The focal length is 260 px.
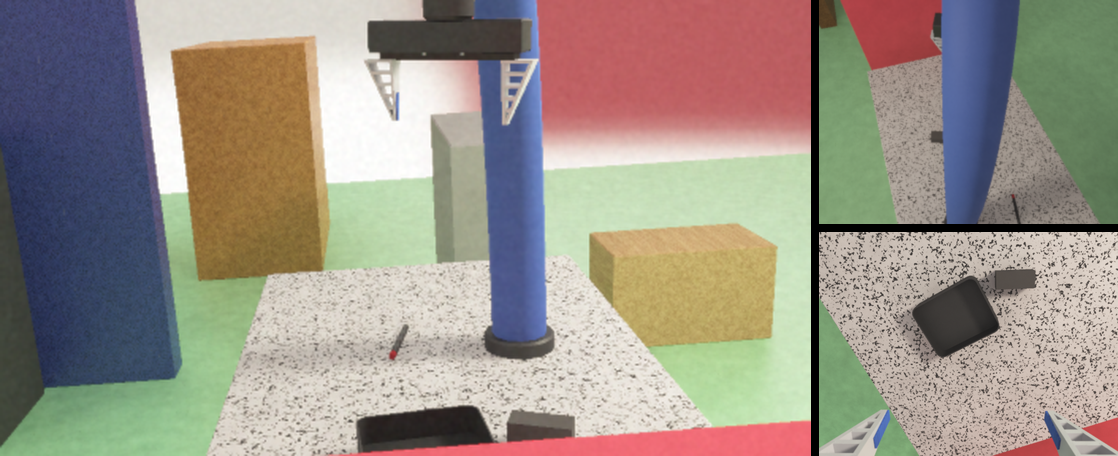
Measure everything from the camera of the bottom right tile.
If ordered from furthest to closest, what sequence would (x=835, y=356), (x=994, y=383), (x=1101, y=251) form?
1. (x=835, y=356)
2. (x=994, y=383)
3. (x=1101, y=251)

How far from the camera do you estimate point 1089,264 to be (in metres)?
0.435

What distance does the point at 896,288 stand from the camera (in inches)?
18.08

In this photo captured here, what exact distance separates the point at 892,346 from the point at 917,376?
80mm

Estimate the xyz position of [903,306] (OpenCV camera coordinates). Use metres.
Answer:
(-0.120, -0.069, 0.471)

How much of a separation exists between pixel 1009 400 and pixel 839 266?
1.351ft

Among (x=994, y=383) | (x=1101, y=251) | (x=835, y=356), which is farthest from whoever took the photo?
(x=835, y=356)

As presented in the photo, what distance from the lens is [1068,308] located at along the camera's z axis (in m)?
0.463

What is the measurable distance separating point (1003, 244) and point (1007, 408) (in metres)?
0.324

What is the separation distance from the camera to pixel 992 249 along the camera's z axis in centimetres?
43.1

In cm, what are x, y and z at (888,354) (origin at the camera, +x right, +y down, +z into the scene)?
(-15.8, 2.1, 50.7)

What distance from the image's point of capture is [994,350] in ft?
1.631

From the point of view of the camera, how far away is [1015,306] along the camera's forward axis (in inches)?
18.28

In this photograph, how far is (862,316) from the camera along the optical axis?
1.573 feet

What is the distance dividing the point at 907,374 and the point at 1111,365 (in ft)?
1.313

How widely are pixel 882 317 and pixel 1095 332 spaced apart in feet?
1.299

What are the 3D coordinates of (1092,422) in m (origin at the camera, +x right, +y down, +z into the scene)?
(0.264, 0.168, 0.551)

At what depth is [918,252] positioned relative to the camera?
17.16 inches

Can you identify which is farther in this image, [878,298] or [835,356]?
[835,356]

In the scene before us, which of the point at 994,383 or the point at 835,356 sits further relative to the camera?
the point at 835,356

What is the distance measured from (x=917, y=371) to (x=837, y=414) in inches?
41.11

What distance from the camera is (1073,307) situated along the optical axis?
0.462 meters
